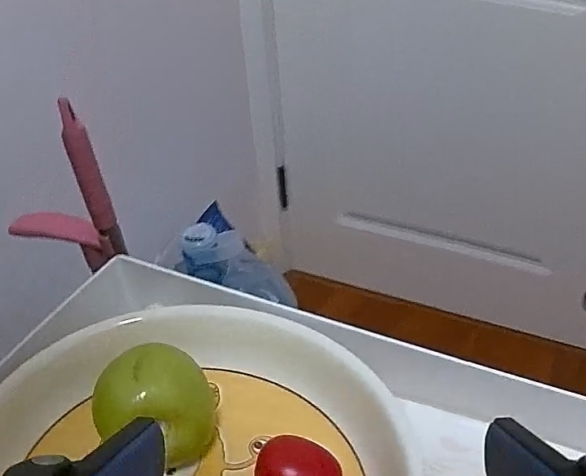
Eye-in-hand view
Please tell me whether point column 227, row 169 or point column 472, row 66 is farther from the camera. Point column 227, row 169 is farther.
I want to know how far point column 462, row 65 is from the camera. (in cm) 106.0 cm.
Farther one, point column 155, row 369 or point column 437, row 155? Probably point column 437, row 155.
Which is closer to the camera if you compare point column 385, row 186 and point column 380, row 30? It looks like point column 380, row 30 is nearer.
Point column 155, row 369 to point column 462, row 65, how far? (in cm) 97.1 cm
